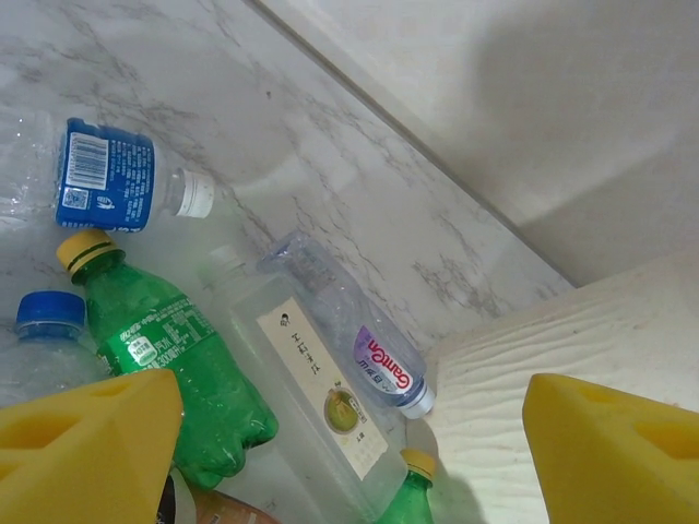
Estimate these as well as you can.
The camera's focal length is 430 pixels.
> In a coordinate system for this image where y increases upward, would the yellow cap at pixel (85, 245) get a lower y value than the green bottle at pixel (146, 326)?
no
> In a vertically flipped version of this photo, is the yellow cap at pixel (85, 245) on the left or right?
left
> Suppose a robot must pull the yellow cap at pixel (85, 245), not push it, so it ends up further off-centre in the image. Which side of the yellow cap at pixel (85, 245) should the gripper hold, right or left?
left
